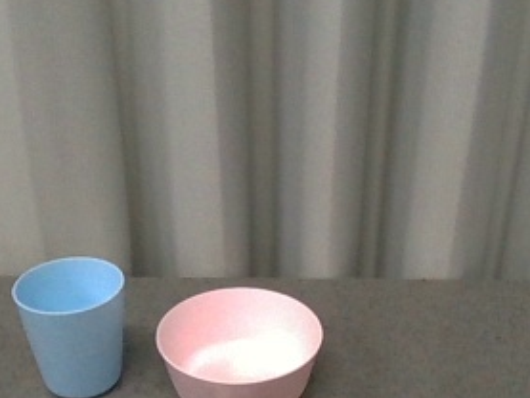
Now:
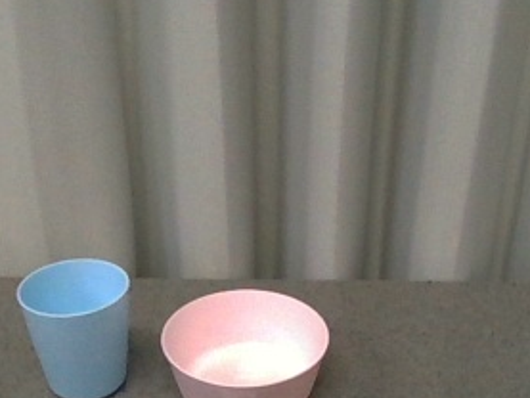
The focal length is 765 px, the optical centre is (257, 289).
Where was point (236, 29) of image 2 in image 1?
[230, 29]
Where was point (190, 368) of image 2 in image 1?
[185, 365]
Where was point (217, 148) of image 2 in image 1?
[211, 147]
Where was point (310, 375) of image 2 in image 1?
[304, 372]
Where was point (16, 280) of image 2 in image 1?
[12, 278]
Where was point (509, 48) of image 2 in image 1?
[502, 47]
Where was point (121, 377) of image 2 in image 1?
[116, 375]
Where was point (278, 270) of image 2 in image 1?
[273, 268]
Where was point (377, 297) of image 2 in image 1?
[372, 295]
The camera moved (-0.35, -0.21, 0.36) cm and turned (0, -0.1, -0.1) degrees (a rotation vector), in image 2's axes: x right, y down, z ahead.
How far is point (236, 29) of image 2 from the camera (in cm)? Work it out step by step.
Match in image 1: (230, 29)
Lens distortion: small
Without the rotation = (230, 29) rotated by (0, 0.1, 0.1) degrees = (232, 29)
Parallax in x = 232 - 236 = -4 px, too small to triangulate
Estimated depth ~ 60.8 cm
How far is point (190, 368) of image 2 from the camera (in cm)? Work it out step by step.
Match in image 1: (185, 365)
Lens distortion: small
Without the rotation = (185, 365) rotated by (0, 0.1, 0.1) degrees = (186, 365)
Parallax in x = 186 - 190 = -4 px, too small to triangulate
Estimated depth ~ 56.5 cm
